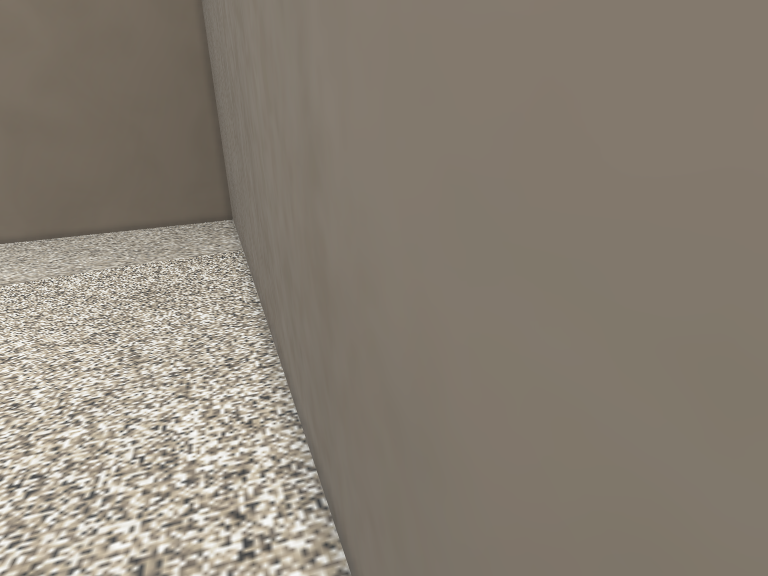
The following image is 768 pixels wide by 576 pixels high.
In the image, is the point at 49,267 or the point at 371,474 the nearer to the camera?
the point at 371,474

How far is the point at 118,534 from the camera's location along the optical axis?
51.0cm

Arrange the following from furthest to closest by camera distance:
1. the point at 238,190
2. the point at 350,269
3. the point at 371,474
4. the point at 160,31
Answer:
the point at 160,31
the point at 238,190
the point at 371,474
the point at 350,269

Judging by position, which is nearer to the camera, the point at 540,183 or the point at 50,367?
the point at 540,183

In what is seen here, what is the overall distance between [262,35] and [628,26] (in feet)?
1.58

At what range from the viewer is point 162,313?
1.21 meters

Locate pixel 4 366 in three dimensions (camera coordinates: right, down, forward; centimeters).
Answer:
(-66.9, 13.8, 95.6)

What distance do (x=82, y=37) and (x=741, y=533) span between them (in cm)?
289.1

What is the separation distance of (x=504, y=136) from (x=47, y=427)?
31.61 inches

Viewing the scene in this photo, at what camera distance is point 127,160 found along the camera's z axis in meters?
2.53

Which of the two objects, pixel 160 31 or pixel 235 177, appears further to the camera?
pixel 160 31

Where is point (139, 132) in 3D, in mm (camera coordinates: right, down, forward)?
(-1133, -721, 2514)

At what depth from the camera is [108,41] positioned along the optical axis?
94.27 inches

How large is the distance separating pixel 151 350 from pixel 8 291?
2.749 feet

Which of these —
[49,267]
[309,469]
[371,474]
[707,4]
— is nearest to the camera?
[707,4]

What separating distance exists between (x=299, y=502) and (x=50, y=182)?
97.92 inches

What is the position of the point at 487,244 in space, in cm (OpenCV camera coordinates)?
(2.5, -1.1, 13.1)

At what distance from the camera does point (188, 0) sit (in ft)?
8.03

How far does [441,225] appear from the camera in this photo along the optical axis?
0.16m

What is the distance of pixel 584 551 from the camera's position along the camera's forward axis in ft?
0.36

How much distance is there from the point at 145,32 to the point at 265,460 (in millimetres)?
2441

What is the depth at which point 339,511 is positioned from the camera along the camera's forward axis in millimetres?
457

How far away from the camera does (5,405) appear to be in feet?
2.63
